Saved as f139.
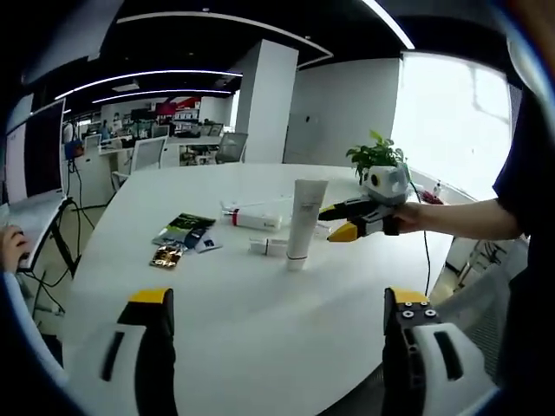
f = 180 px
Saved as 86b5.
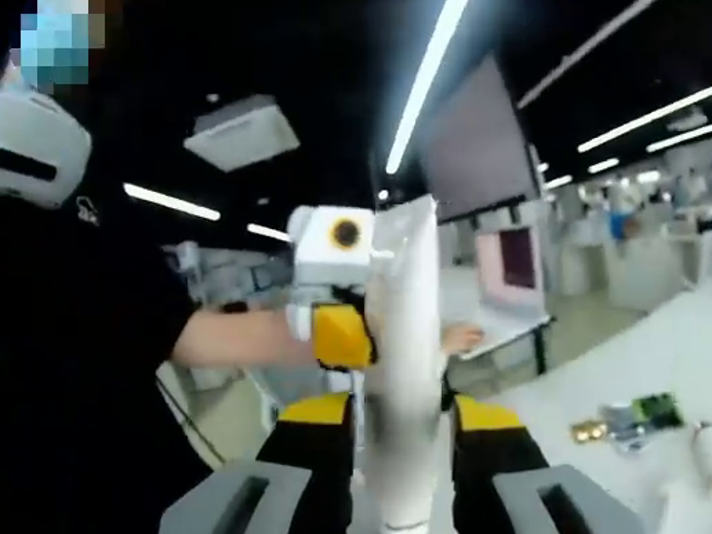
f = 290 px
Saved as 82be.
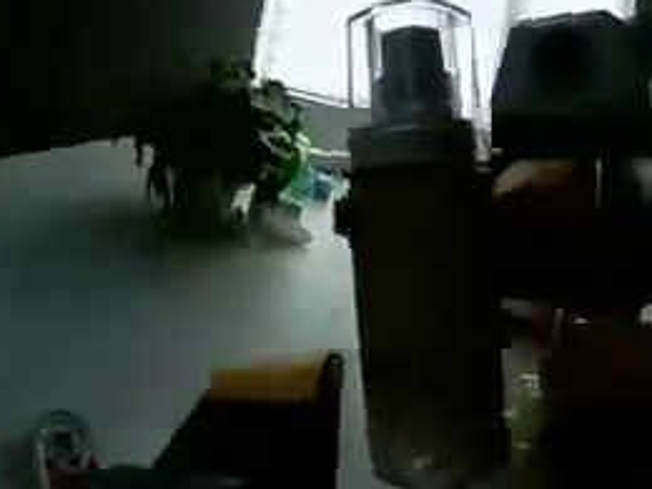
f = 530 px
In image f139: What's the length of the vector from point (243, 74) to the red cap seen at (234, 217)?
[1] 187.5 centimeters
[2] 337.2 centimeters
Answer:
[2]
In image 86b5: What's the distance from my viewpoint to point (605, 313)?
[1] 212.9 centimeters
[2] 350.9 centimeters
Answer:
[1]
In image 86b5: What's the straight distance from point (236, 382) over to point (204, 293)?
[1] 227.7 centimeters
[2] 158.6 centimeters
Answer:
[1]
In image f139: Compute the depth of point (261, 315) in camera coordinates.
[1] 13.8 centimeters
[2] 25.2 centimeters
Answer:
[2]
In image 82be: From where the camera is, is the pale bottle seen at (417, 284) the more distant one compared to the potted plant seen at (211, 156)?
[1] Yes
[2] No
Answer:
[2]
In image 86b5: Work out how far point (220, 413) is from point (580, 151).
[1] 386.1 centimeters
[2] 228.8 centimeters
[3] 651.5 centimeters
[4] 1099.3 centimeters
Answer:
[3]
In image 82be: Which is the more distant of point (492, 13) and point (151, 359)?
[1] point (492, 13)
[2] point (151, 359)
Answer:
[1]
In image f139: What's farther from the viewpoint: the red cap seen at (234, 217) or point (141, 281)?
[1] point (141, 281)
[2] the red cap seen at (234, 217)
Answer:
[2]
